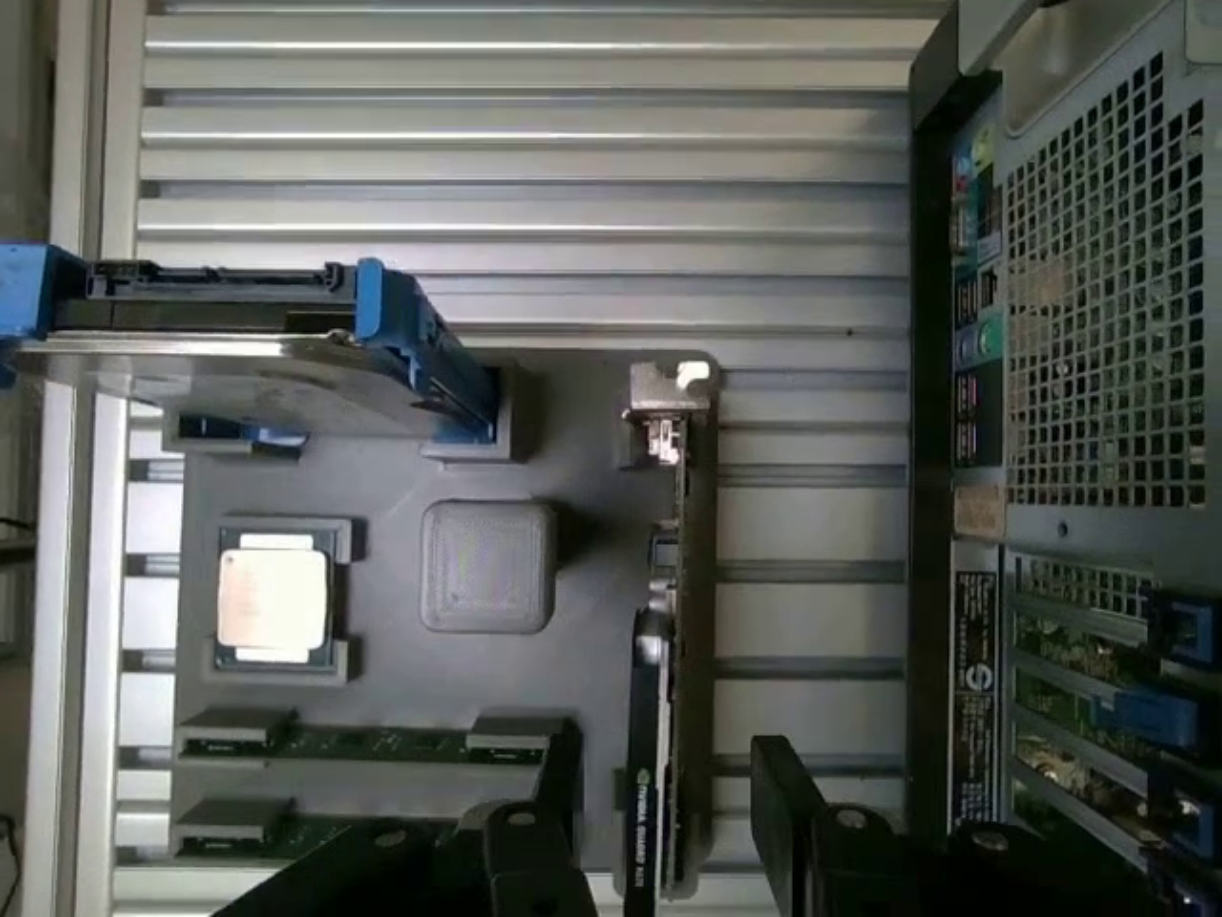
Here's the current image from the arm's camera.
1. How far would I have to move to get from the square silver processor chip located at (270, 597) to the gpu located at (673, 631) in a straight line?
About 16.3 cm, straight-line.
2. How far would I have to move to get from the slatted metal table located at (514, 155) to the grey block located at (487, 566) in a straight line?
About 22.1 cm, straight-line.
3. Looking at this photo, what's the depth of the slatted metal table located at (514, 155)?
32.0 cm.
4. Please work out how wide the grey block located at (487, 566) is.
Probably around 3.0 cm.
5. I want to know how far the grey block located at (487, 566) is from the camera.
Maybe 16.4 cm.
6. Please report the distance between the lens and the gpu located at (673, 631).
I'd estimate 22.9 cm.
